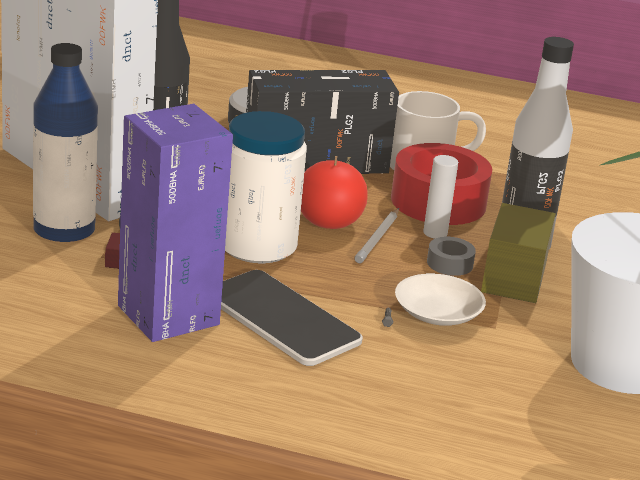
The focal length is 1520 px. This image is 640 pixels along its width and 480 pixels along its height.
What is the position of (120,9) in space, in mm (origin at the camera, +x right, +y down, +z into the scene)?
(-196, -227, 1497)

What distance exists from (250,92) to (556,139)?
367 mm

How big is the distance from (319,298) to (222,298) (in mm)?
100

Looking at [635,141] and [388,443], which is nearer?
[388,443]

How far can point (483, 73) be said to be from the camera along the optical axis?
206.6 cm

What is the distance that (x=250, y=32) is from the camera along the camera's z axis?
2.121 metres

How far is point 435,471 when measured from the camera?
1.281 metres

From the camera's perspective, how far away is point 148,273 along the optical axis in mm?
1389

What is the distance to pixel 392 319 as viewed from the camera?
1.488 metres

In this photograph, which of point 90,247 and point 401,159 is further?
point 401,159

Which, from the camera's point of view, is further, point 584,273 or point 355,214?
point 355,214

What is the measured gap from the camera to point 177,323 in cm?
141.9

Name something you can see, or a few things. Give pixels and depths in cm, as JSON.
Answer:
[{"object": "phone", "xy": [286, 318], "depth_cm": 145.5}, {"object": "bottle", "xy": [65, 150], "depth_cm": 151.1}]

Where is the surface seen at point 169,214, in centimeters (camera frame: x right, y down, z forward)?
(-13.4, -2.3, 135.5)

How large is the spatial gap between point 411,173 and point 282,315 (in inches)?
11.27

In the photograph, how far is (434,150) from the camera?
1.727 m

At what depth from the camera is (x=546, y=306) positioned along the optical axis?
5.042ft

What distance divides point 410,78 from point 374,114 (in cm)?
31.6
